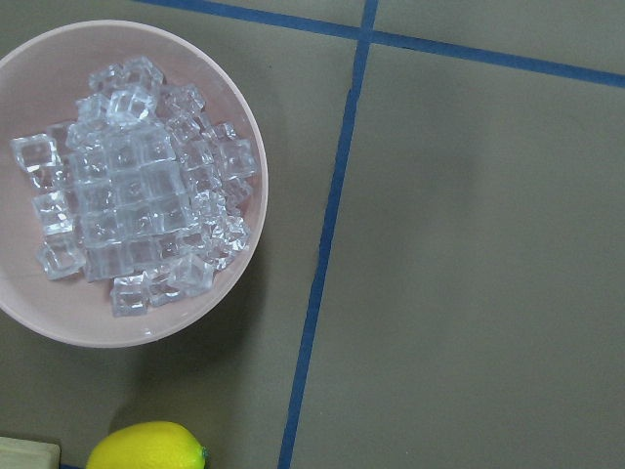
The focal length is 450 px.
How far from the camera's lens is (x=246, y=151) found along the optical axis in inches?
12.09

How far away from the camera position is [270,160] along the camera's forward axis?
1.217ft

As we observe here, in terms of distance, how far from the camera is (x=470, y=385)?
37.0cm

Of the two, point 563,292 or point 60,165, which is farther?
point 563,292

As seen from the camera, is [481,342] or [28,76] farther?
[481,342]

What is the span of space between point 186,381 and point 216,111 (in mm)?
219

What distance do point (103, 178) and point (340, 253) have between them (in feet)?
0.611

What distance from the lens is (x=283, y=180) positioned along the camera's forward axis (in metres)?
0.371

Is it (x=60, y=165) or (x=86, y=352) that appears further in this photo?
(x=86, y=352)

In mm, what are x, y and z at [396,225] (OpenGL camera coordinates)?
(68, 6, -369)

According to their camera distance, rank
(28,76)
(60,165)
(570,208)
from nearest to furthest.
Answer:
1. (28,76)
2. (60,165)
3. (570,208)

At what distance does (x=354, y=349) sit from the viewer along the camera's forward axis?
1.220 feet

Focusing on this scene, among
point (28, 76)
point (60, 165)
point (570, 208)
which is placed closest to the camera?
point (28, 76)

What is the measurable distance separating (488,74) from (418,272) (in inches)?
6.68

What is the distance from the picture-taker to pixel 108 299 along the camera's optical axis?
0.332m

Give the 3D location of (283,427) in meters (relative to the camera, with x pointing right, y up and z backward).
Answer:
(-0.025, -0.161, -0.374)

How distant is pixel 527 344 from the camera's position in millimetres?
369

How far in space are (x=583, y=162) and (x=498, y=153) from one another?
6.9cm

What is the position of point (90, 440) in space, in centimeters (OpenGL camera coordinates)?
(-18.7, -17.4, -37.7)

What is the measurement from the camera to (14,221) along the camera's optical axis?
1.038 ft

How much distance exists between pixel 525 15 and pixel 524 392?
30.7cm

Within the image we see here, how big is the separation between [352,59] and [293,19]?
58mm

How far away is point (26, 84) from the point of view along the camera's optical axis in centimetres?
29.7
